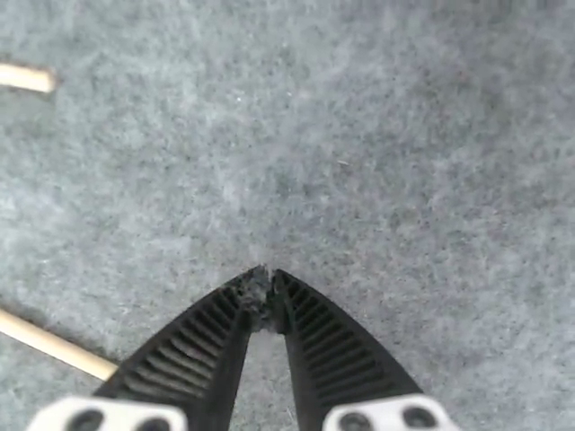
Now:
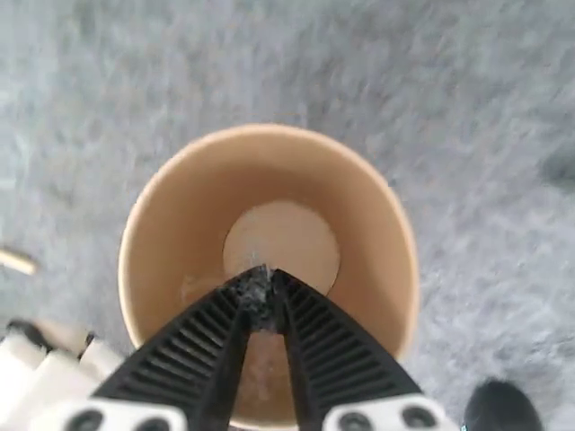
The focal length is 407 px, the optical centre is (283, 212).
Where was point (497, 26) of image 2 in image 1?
out of view
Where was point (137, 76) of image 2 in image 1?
[430, 111]
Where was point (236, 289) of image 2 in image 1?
on the gripper
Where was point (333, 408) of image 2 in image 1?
on the gripper
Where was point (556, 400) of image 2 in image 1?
out of view
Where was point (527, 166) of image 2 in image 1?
out of view
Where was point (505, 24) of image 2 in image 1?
out of view
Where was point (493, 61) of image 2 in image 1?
out of view
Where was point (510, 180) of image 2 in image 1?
out of view
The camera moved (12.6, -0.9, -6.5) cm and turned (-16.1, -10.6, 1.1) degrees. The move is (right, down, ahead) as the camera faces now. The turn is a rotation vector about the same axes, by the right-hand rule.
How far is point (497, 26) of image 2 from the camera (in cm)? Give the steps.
Match in image 1: out of view, so can't triangulate
Depth ≈ 14.4 cm
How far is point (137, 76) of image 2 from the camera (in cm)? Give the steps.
Match in image 1: (430, 111)
Lens distortion: small
Without the rotation = (430, 111) rotated by (16.1, 10.6, -1.1) degrees = (546, -46)
Shift in x = 546 - 137 = 409 px
Pixels from centre = 546 - 283 = 263 px
Depth = (focal length × move right - pixels from centre × move ahead) / shift = (407 × 12.6 - 263 × (-6.5)) / 409 = (5128.2 - (-1709.5)) / 409 = 6837.7 / 409 = 16.7 cm
